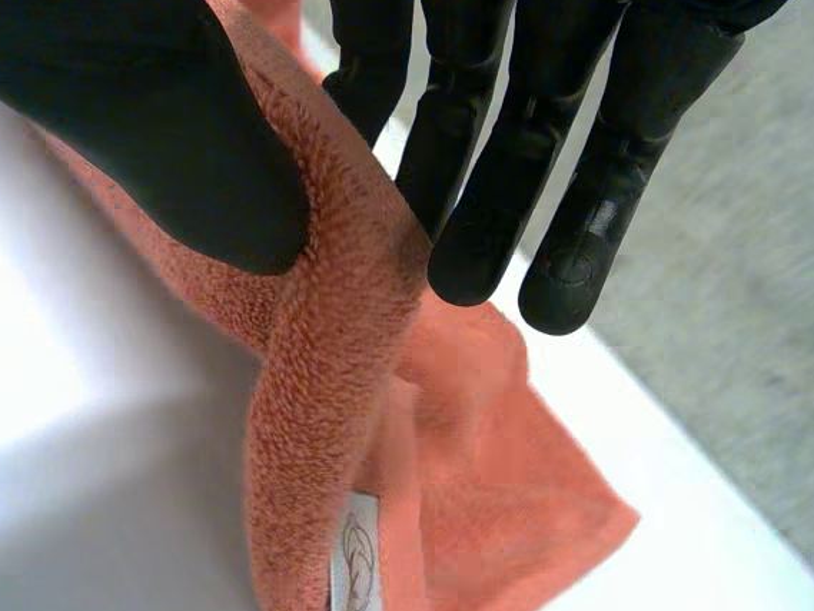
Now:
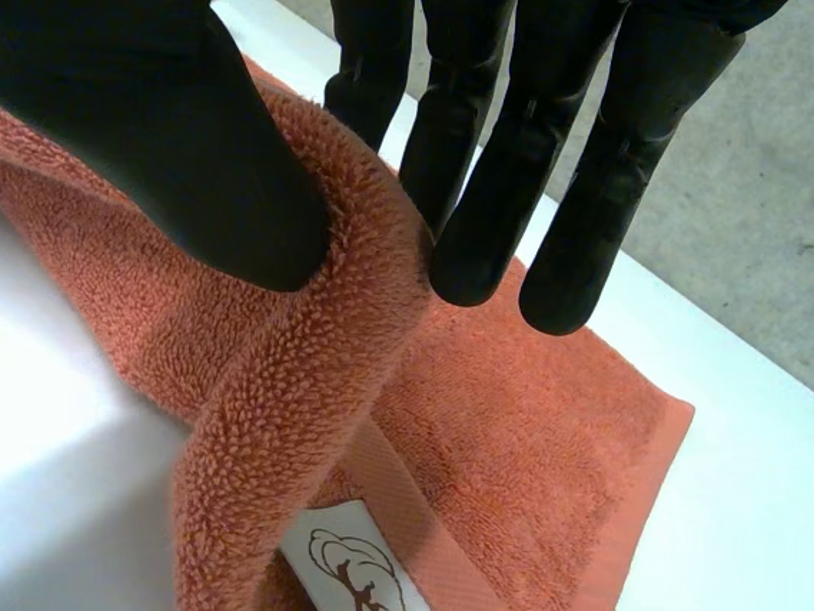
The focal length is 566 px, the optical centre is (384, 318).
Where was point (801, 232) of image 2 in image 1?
[773, 364]
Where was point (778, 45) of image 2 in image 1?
[778, 190]
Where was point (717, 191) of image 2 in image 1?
[703, 310]
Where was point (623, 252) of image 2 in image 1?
[606, 349]
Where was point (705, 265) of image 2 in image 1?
[682, 376]
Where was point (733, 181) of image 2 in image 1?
[719, 304]
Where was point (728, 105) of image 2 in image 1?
[725, 234]
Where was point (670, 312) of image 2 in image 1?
[640, 417]
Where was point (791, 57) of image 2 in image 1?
[788, 204]
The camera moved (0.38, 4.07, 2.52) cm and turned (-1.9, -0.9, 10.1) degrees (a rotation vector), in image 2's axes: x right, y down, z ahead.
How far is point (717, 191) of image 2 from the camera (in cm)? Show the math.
Match in image 1: (703, 310)
Lens distortion: small
Without the rotation = (703, 310) rotated by (1.9, 0.9, -10.1) degrees = (708, 234)
Disparity in y = 234 - 191 = 43 px
Pixels from centre = 234 - 318 = -84 px
Depth = (focal length · move down - pixels from centre · move ahead) / disparity = (566 · 4.07 - (-84) · 2.52) / 43 = (2303.62 - (-211.68)) / 43 = 2515.3 / 43 = 58.5 cm
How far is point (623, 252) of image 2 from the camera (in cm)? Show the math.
Match in image 1: (606, 349)
Lens distortion: small
Without the rotation = (606, 349) rotated by (1.9, 0.9, -10.1) degrees = (617, 290)
Disparity in y = 290 - 252 = 38 px
Pixels from centre = 290 - 318 = -28 px
Depth = (focal length · move down - pixels from centre · move ahead) / disparity = (566 · 4.07 - (-28) · 2.52) / 38 = (2303.62 - (-70.56)) / 38 = 2374.18 / 38 = 62.5 cm
